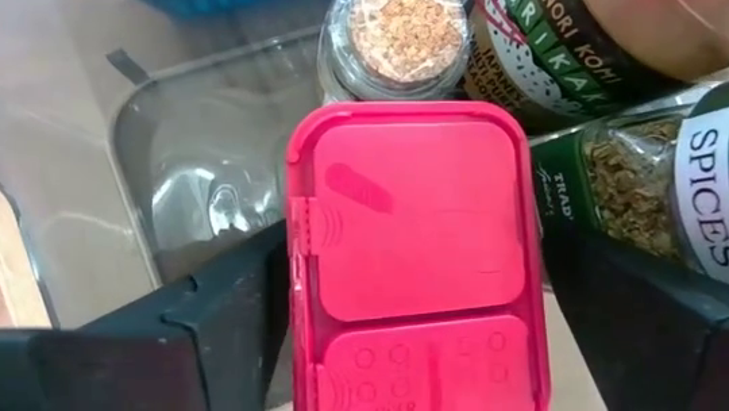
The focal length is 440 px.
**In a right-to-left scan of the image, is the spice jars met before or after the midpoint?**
Before.

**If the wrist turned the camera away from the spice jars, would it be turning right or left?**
Left.

